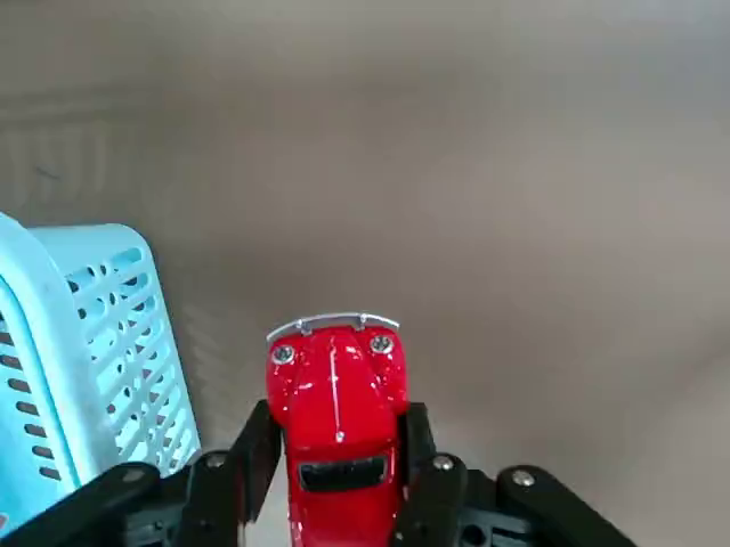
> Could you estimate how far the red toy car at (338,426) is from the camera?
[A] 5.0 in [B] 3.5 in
[A] 5.0 in
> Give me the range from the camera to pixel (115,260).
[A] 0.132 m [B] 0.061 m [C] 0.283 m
[C] 0.283 m
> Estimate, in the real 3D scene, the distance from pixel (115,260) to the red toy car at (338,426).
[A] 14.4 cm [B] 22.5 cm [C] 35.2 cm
[B] 22.5 cm
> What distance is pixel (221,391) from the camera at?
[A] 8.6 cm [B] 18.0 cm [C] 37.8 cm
[C] 37.8 cm
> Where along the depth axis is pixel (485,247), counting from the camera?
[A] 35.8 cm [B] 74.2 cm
[A] 35.8 cm
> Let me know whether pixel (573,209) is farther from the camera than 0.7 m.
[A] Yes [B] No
[B] No
